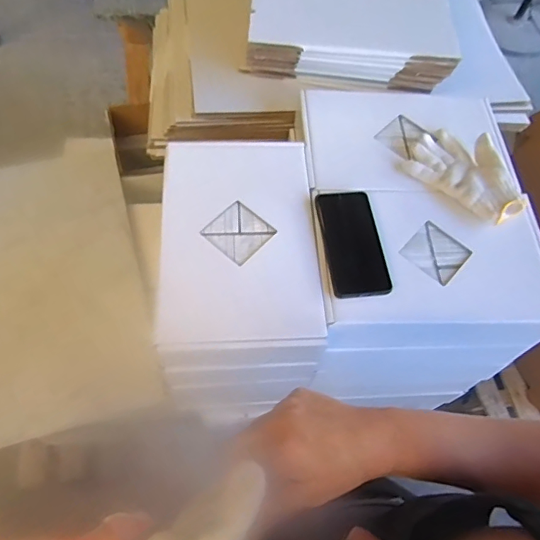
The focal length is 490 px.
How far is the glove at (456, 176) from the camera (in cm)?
79.9
